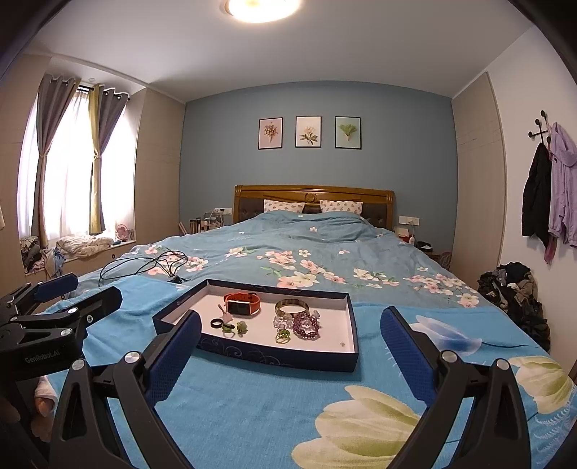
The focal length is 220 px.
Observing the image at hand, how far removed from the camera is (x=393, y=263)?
1.04 metres

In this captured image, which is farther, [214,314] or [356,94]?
[356,94]

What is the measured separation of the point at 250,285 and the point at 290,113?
2.47 m

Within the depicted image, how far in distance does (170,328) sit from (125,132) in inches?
113.57

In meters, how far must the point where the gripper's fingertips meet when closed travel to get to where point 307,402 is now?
0.14

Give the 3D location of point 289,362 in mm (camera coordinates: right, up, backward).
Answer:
(0, -139, -249)

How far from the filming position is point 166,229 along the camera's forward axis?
2.63 metres

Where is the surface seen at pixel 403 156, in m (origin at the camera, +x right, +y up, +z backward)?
(1.268, 1.047, -2.081)

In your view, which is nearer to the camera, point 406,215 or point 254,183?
point 406,215

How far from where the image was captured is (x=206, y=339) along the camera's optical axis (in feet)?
0.86

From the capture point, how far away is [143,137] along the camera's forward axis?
1933mm

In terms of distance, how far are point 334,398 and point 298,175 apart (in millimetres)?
2414

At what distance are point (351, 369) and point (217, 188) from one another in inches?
108.78

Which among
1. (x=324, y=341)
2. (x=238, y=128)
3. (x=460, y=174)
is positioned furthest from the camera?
(x=238, y=128)

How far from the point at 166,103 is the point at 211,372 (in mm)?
3184

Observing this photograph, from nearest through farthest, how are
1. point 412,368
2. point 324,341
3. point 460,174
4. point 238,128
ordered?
point 412,368, point 324,341, point 460,174, point 238,128

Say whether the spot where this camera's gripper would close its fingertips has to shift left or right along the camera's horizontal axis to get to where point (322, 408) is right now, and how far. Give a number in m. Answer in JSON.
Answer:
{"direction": "right", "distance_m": 0.033}

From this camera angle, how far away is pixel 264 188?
8.026 ft

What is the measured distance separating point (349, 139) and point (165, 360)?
2.57m

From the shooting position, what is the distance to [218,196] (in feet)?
8.74

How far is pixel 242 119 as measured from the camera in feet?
7.82

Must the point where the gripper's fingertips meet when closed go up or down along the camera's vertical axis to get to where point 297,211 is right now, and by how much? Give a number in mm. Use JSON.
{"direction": "up", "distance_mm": 434}

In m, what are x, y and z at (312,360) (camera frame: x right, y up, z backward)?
(0.028, -0.134, -0.243)

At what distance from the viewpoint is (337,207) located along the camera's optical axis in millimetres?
2143

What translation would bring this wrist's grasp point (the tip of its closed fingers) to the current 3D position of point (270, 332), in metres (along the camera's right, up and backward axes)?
(-0.031, -0.093, -0.201)

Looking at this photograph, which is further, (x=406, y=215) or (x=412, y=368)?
(x=406, y=215)

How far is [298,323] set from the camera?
339 millimetres
